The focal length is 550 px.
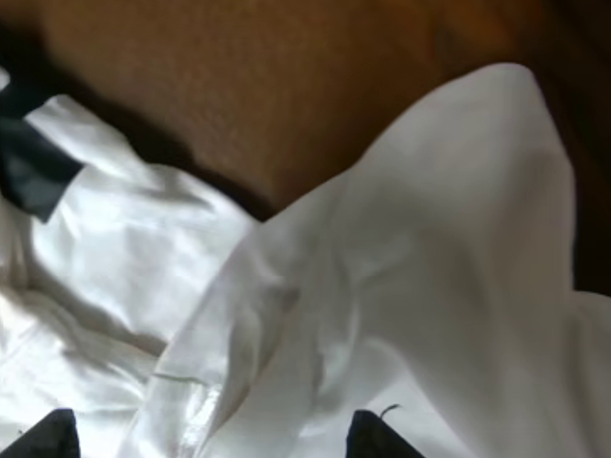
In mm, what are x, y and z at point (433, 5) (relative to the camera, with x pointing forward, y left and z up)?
(168, -36, 64)

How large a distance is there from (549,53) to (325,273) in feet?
0.297

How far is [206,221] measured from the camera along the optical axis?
0.512ft

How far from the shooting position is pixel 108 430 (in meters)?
0.145

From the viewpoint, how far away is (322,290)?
0.512 ft

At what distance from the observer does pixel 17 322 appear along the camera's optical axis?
0.135 meters

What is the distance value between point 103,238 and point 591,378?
0.479ft

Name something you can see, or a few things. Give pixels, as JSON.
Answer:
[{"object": "T-shirt", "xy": [355, 305]}]

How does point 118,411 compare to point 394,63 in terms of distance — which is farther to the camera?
point 394,63

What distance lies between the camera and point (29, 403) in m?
0.141

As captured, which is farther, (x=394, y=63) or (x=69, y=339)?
(x=394, y=63)

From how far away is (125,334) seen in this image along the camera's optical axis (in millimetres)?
151

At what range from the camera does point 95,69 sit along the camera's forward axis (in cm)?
16.2

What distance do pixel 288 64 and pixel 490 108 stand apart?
59 mm

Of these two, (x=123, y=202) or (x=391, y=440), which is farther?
(x=123, y=202)

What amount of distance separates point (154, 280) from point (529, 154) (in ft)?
0.372

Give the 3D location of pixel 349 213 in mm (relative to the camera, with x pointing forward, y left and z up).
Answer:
(160, -12, 4)

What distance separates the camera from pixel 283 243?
0.513ft
